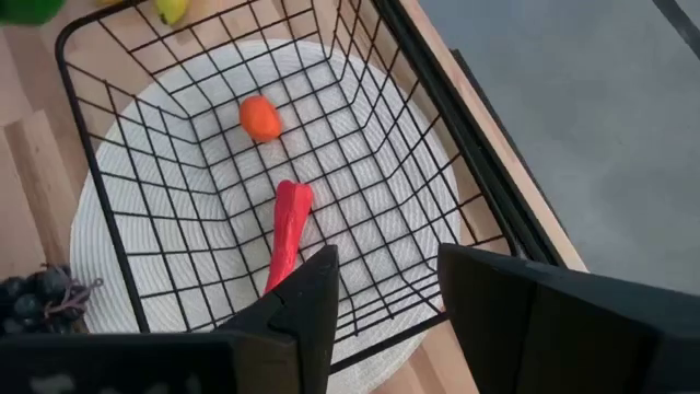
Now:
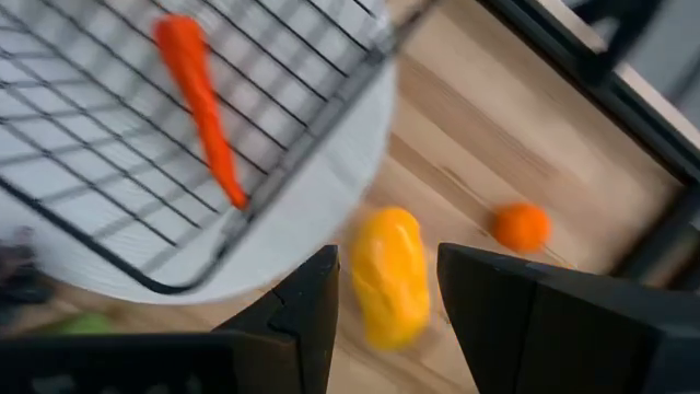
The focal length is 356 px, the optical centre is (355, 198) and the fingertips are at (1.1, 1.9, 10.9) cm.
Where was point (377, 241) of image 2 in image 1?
out of view
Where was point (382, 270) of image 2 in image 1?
out of view
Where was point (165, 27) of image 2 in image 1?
[290, 189]
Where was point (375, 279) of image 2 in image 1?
out of view
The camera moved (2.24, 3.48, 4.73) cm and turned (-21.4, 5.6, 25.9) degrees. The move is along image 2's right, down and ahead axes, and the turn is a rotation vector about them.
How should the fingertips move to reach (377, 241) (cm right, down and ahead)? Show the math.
Match in image 1: out of view, so can't triangulate
Depth ≈ 26.8 cm
Right of the camera = (x - centre x) * depth / focal length = (377 - 355) * 26.8 / 356 = 1.7 cm
Down from the camera = (y - centre y) * depth / focal length = (241 - 198) * 26.8 / 356 = 3.2 cm
Offset = (right, down, depth) - fingertips = (1.7, 3.2, 26.8) - (1.1, 1.9, 10.9) = (0.6, 1.3, 15.9) cm
Between the fingers? no
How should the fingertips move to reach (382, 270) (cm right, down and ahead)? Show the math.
Match in image 1: out of view, so can't triangulate
Depth ≈ 26.6 cm
Right of the camera = (x - centre x) * depth / focal length = (382 - 355) * 26.6 / 356 = 2.0 cm
Down from the camera = (y - centre y) * depth / focal length = (270 - 198) * 26.6 / 356 = 5.4 cm
Offset = (right, down, depth) - fingertips = (2.0, 5.4, 26.6) - (1.1, 1.9, 10.9) = (0.9, 3.5, 15.7) cm
Between the fingers? no
